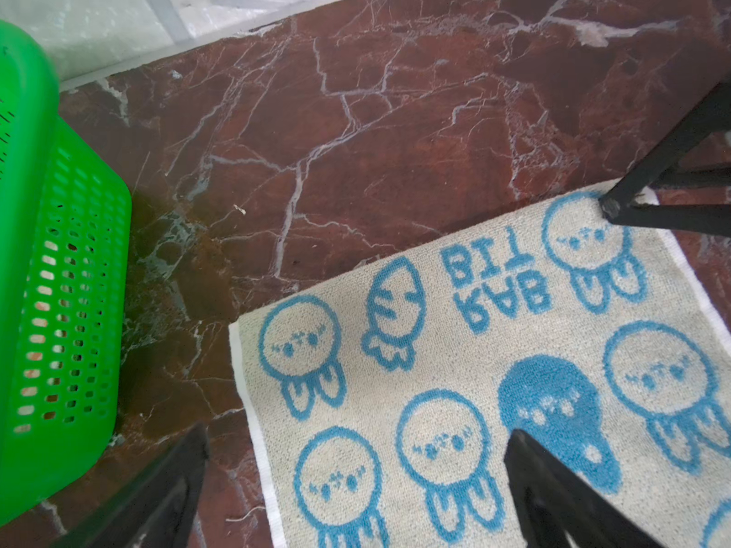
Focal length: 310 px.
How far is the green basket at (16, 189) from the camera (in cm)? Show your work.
Physical size: about 21.7 cm
Opposite edges: (23, 32), (23, 511)
Size in the image = 511 - 32 = 479 px
Depth = focal length * physical size / size in the image = 310 * 21.7 / 479 = 14.0 cm
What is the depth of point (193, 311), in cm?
21.1
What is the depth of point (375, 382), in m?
0.184
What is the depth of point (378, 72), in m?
0.238
